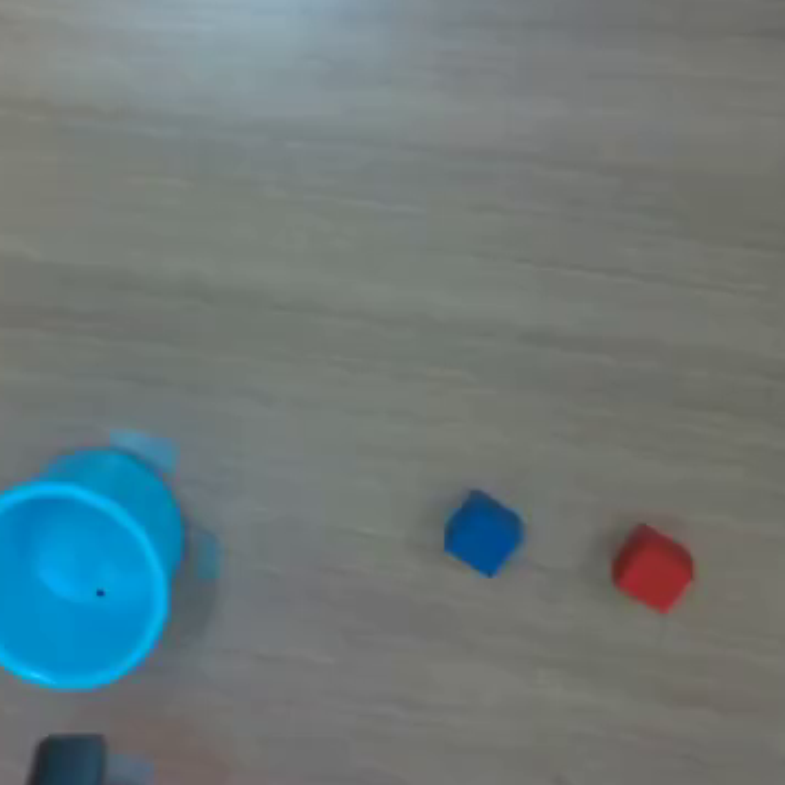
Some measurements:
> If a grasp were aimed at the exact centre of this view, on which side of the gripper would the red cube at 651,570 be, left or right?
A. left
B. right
B.
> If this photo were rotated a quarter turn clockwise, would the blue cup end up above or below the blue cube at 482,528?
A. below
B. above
B.
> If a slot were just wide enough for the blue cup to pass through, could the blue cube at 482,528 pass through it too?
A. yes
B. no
A.
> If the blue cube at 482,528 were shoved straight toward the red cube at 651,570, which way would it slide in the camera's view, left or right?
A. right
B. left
A.
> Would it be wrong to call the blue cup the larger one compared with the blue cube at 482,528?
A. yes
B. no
B.
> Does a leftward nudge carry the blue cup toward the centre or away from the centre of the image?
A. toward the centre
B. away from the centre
B.
